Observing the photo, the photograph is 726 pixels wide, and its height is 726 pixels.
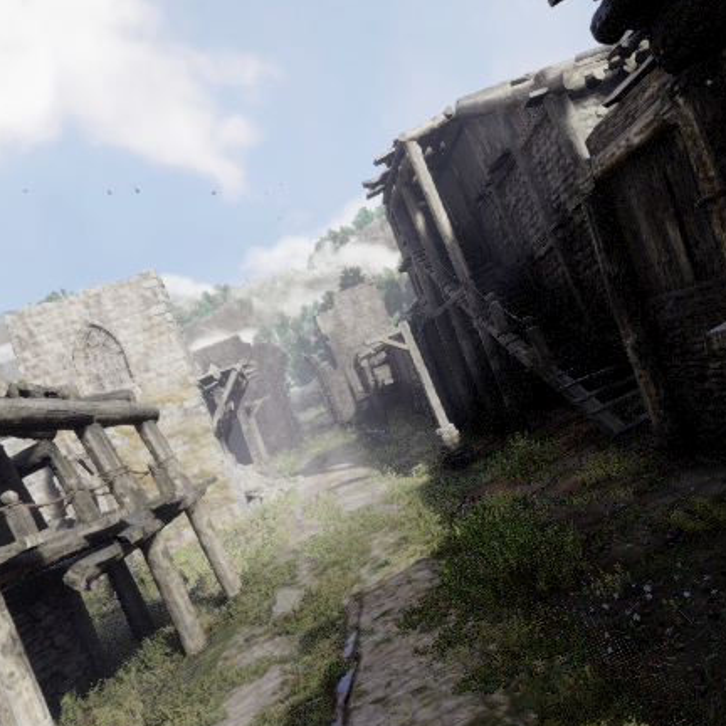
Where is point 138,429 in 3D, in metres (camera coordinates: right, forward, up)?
(-5.18, 12.59, -1.51)

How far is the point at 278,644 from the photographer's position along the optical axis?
26.0ft

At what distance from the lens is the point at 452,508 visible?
1185cm

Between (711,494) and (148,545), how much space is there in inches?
361

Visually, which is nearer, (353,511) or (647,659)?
(647,659)

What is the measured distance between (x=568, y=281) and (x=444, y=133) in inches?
308

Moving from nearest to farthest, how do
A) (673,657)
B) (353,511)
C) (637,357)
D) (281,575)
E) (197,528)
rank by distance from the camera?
(673,657), (637,357), (281,575), (197,528), (353,511)

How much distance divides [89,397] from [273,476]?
17.3m

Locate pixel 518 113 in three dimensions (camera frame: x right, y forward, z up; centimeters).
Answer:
(433, 1465, 697)

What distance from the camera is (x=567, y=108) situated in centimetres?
1255

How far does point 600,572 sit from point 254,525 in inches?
669

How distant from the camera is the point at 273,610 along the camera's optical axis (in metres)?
8.72

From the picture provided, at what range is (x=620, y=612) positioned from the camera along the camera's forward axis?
5.29 meters

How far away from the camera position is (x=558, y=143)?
43.6 ft

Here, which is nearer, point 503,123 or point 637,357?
point 637,357

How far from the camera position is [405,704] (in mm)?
4991

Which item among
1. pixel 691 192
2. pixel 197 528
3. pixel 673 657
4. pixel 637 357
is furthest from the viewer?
pixel 197 528

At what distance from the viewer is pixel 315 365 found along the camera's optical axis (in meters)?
47.4

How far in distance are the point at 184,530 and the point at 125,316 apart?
355 inches

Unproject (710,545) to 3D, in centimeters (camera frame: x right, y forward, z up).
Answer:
(369, 573, -193)

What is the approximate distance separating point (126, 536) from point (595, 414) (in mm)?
9454

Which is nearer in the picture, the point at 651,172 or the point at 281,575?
the point at 651,172

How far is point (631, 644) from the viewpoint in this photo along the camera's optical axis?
185 inches
